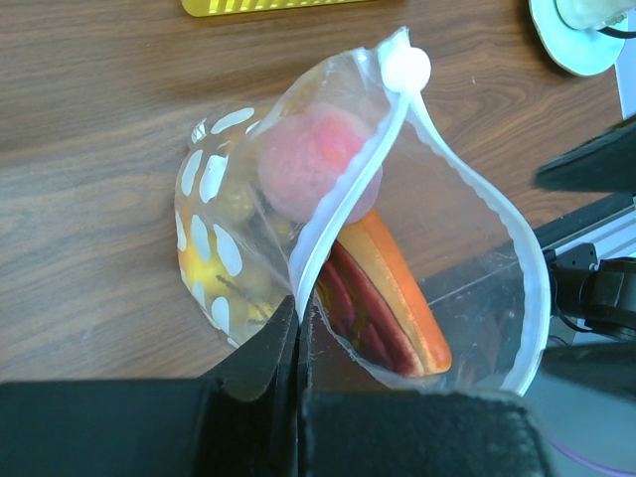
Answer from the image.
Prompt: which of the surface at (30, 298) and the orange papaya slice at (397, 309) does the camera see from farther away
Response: The farther one is the surface at (30, 298).

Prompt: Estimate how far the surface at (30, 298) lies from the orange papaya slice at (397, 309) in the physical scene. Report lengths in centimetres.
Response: About 28.5 cm apart.

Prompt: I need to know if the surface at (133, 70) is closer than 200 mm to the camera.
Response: no

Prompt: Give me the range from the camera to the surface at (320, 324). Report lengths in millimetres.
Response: 117 mm.

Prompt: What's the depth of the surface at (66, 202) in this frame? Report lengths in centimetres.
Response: I'd estimate 31.0 cm.

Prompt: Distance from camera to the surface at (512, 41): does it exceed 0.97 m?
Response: no

